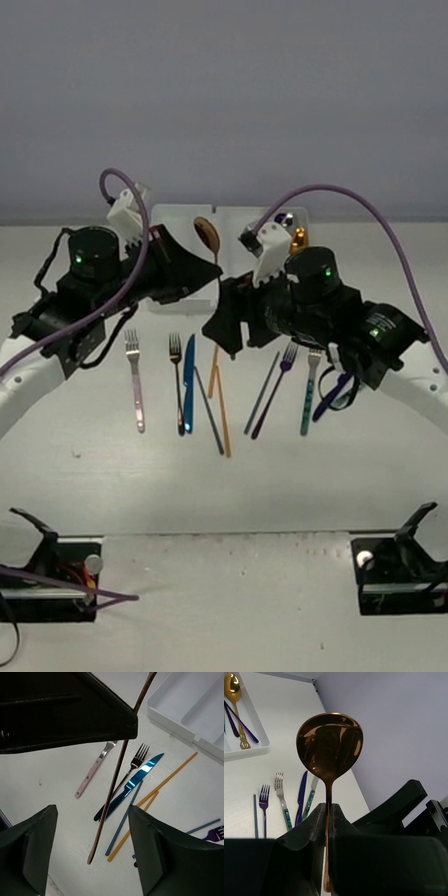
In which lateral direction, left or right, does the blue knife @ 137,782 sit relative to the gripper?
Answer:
right
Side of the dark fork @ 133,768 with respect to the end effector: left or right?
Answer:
right
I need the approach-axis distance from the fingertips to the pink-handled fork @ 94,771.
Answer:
about 241mm
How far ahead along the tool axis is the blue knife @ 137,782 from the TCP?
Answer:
about 197mm
